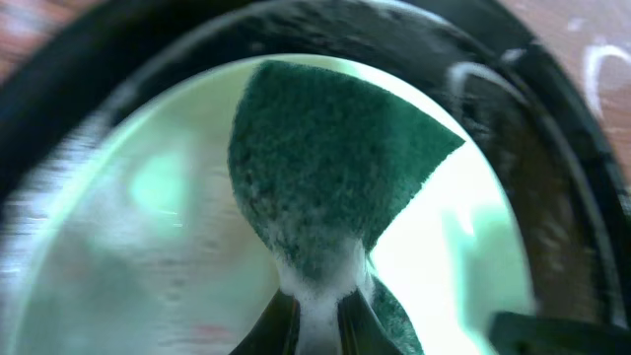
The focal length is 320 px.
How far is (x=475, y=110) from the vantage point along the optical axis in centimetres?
19.3

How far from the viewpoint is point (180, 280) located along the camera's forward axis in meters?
0.106

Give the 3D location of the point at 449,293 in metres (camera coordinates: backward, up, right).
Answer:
(-0.149, -0.054, 0.061)

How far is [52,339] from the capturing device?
3.49 inches

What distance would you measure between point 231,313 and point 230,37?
0.105 meters

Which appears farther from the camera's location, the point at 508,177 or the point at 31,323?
the point at 508,177

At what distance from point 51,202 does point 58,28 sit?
57mm

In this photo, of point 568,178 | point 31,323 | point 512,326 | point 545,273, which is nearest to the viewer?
point 31,323

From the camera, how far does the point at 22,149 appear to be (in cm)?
9.2

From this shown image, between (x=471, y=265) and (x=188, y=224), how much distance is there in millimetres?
130

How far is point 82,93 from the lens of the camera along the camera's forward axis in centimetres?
10.2

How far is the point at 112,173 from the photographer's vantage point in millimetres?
101

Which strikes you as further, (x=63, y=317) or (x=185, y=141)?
(x=185, y=141)

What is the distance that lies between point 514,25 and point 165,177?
0.215 metres

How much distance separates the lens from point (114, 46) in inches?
4.24

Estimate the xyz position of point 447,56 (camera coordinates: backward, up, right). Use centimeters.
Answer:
(-18.6, 7.1, 7.5)

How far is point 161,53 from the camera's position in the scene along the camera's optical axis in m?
0.115

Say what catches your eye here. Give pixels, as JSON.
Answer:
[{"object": "soapy green sponge", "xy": [330, 169]}]
